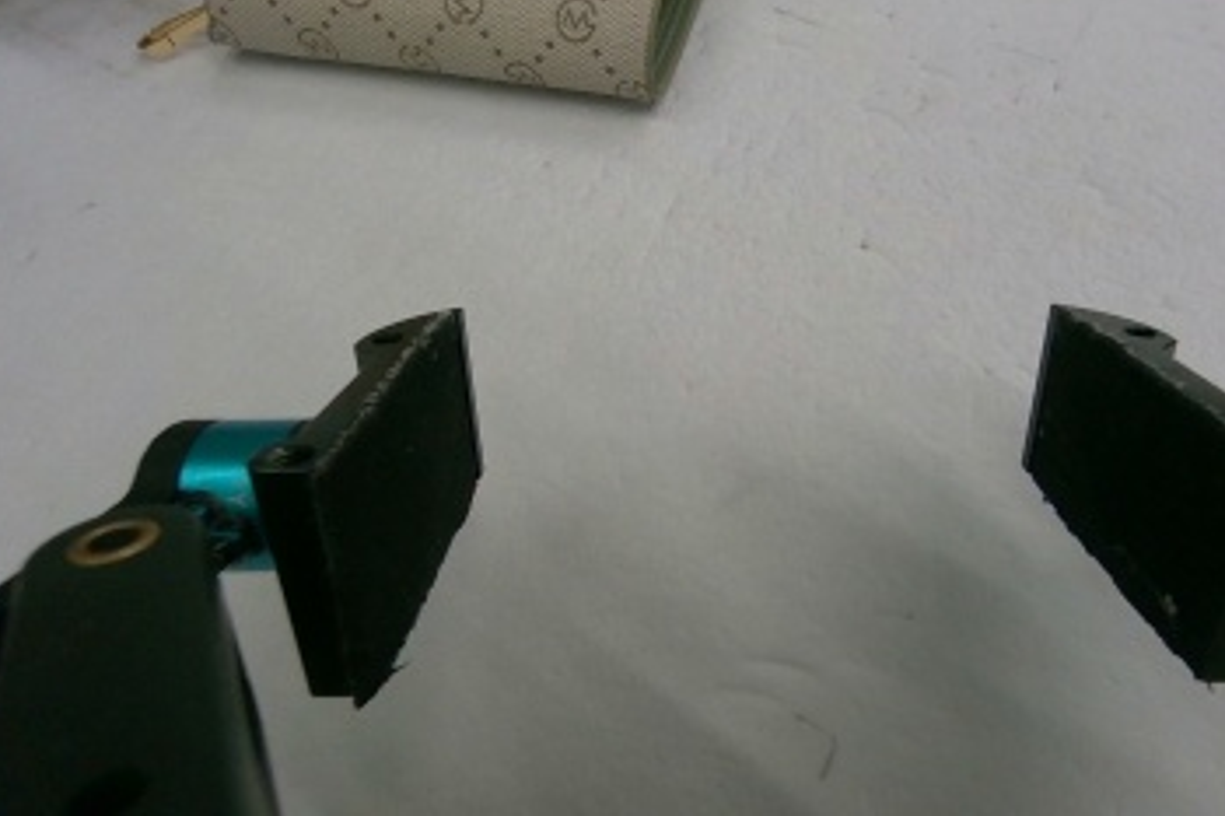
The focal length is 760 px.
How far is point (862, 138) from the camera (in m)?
0.155
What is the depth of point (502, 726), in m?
0.098
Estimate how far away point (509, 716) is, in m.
0.098
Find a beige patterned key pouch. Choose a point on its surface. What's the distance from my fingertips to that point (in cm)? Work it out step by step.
Where the fingertips would meet: pixel (752, 439), depth ≈ 11.2 cm
Beige patterned key pouch: pixel (565, 33), depth ≈ 14.9 cm
Forward = object depth − fingertip depth = 14.9 − 11.2 = 3.7 cm
Right of the fingertips ≈ -3.4 cm
Down from the fingertips ≈ -7.8 cm
Straight-line distance = √(forward² + right² + down²) = √(3.7² + (-3.4)² + (-7.8)²) = 9.3 cm
